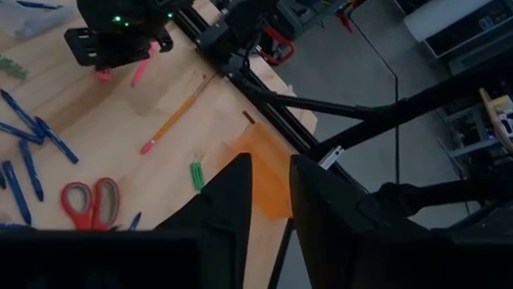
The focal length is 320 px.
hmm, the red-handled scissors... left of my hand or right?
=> Left.
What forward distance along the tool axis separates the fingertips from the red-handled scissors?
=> 10.8 inches.
